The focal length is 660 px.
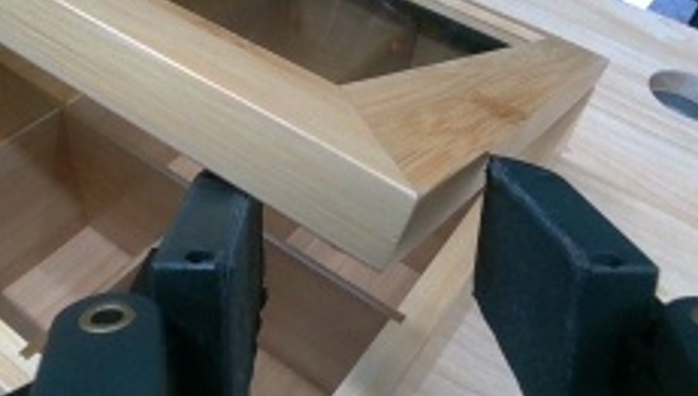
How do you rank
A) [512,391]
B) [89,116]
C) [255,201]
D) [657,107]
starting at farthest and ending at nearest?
[657,107], [512,391], [89,116], [255,201]

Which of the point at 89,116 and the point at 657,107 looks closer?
the point at 89,116

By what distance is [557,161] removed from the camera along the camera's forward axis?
1.133 feet

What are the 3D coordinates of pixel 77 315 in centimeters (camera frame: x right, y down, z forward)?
(-2.8, 1.2, 6.6)

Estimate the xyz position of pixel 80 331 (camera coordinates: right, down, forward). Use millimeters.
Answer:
(-27, 13, 64)

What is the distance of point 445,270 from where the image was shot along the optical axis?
0.20 m

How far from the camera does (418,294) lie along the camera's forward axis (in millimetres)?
193

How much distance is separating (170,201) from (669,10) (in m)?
1.76

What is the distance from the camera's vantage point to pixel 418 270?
0.922ft

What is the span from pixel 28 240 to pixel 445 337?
0.16 meters

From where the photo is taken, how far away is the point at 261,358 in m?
0.25

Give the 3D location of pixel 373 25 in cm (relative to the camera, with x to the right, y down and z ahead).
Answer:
(1.1, -7.9, 30.0)

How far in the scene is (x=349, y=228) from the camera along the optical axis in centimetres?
8.8

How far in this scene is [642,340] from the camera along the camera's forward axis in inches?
2.95

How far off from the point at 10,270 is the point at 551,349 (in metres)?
0.23

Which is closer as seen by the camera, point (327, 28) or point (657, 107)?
point (327, 28)

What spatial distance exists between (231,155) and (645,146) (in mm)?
333

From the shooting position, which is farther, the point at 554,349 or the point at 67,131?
the point at 67,131

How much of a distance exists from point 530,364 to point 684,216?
0.953 feet

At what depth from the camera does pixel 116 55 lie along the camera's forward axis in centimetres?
9.5

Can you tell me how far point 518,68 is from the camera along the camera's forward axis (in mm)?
201

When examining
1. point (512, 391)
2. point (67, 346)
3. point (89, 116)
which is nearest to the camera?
point (67, 346)
